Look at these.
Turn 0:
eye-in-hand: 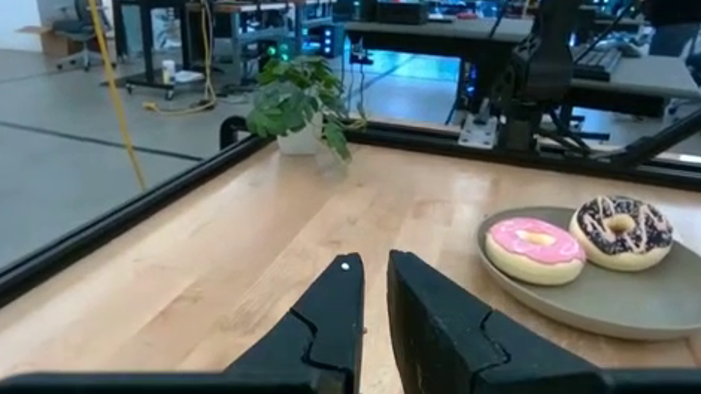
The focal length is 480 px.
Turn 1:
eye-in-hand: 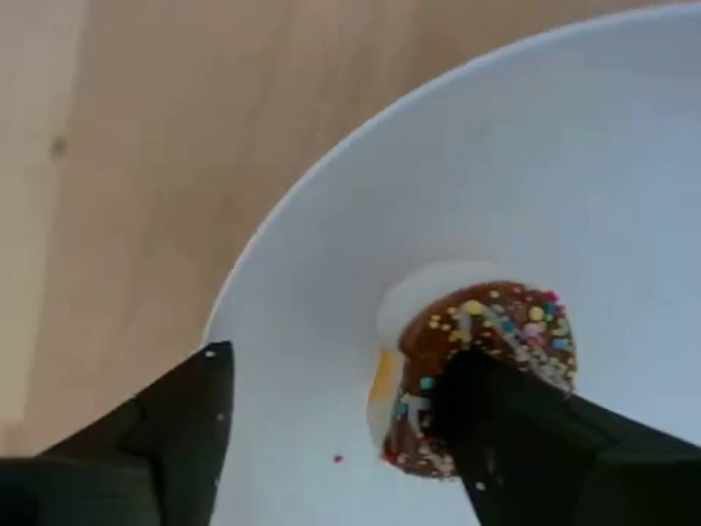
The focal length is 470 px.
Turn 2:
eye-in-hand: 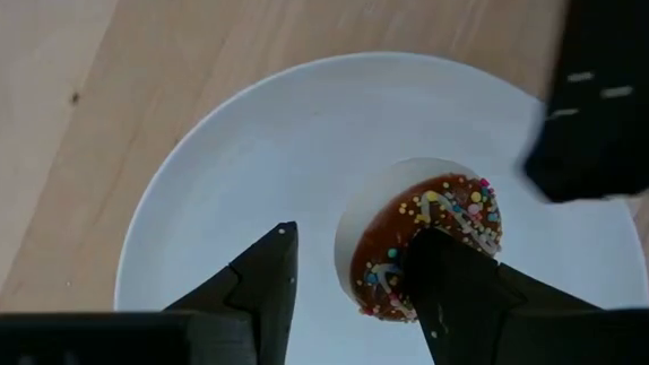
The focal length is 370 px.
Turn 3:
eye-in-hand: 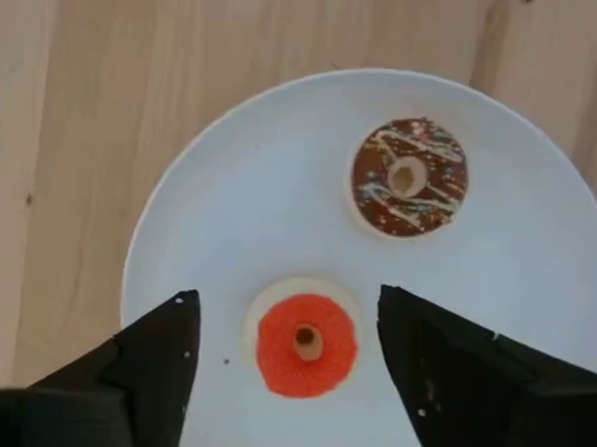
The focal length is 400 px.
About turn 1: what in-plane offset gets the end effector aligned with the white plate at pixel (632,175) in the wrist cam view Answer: Just 2.4 inches to the right and 1.6 inches up.
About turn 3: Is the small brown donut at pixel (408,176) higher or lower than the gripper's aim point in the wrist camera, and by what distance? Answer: Just 0.7 inches up.
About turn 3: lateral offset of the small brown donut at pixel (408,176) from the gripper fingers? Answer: Probably 2.2 inches to the right.
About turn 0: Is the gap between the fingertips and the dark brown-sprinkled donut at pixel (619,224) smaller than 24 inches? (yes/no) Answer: yes
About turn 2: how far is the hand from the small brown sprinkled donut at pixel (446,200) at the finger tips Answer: 1.2 inches from the fingertips.
